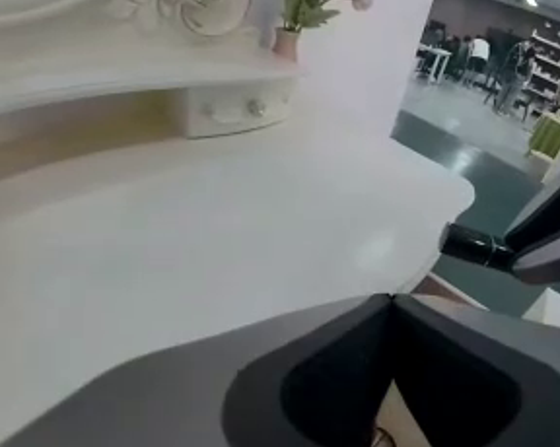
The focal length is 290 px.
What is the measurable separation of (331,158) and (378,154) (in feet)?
0.265

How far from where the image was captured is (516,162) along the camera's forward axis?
2175 millimetres

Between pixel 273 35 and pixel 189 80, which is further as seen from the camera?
pixel 273 35

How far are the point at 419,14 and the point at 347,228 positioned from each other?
83.2 centimetres

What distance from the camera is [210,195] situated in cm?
32.0

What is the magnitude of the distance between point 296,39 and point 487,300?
1.258 m

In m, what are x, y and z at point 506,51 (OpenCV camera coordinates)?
(2.935, -2.282, 2.640)

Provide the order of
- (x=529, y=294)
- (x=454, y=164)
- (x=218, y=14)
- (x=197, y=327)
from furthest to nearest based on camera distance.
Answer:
1. (x=454, y=164)
2. (x=529, y=294)
3. (x=218, y=14)
4. (x=197, y=327)

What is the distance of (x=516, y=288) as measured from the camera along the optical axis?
109.7 cm

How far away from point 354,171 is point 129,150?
0.929ft

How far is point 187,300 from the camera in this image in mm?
235

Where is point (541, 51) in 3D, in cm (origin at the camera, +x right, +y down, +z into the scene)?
(337.3, -223.6, 235.9)

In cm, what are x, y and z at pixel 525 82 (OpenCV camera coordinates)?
(320.5, -182.0, 263.5)

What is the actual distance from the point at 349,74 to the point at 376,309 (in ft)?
2.312

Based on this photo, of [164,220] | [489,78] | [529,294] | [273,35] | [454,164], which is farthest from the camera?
[489,78]

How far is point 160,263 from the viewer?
256 mm

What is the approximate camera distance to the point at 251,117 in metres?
0.403

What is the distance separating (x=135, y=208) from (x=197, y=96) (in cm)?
15.3

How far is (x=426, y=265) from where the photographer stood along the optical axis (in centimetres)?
26.8

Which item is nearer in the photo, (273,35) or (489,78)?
(273,35)

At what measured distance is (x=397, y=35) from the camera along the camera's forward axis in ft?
2.244

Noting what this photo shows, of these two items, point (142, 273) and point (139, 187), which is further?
point (139, 187)

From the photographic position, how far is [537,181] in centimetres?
192.1
